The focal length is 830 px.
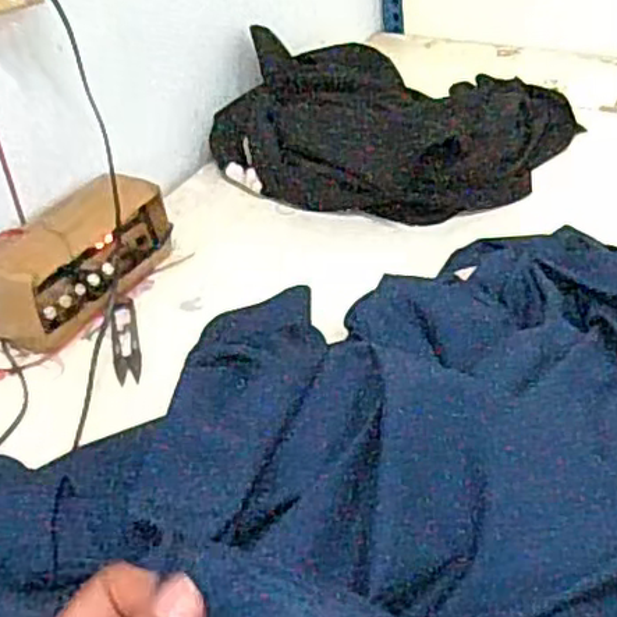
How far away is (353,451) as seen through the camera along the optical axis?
0.530 metres

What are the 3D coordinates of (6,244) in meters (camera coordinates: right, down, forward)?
(-0.253, -0.055, 0.732)

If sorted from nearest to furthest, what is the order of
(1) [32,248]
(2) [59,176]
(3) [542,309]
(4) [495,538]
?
(4) [495,538]
(3) [542,309]
(1) [32,248]
(2) [59,176]

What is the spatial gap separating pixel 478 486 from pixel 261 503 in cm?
13.4

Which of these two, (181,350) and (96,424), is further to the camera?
(181,350)

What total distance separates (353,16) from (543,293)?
69.0 cm

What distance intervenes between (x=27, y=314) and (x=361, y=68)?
49.6 centimetres

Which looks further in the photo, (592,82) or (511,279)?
(592,82)

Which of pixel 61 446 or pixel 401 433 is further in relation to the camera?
pixel 61 446

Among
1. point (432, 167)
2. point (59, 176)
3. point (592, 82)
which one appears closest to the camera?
point (59, 176)

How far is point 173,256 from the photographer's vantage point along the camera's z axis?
83.9cm

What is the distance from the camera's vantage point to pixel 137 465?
1.877 ft

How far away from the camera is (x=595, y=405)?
0.565 metres

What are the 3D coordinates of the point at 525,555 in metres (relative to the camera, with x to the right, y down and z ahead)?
(0.129, 0.146, 0.488)

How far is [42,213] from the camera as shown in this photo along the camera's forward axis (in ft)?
2.617

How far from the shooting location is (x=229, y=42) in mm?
994

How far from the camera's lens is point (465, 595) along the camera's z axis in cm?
46.7

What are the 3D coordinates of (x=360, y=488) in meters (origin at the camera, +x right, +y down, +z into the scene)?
(0.032, 0.109, 0.507)

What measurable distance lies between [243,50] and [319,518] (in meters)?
0.677

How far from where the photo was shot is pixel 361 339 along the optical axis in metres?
0.638

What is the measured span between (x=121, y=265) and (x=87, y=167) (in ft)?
0.343

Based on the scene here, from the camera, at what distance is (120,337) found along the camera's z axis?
752 mm

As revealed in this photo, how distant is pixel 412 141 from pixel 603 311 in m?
0.344
